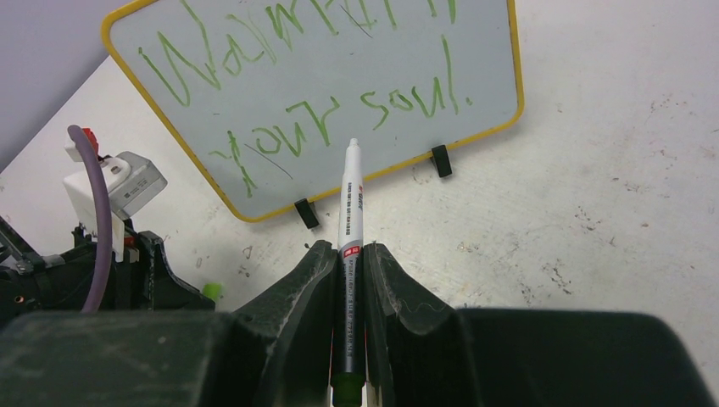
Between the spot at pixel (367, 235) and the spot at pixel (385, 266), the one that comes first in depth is the spot at pixel (385, 266).
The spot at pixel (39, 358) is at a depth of 29 millimeters.
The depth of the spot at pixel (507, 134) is 368 millimeters.
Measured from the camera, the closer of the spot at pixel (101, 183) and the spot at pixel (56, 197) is the spot at pixel (101, 183).
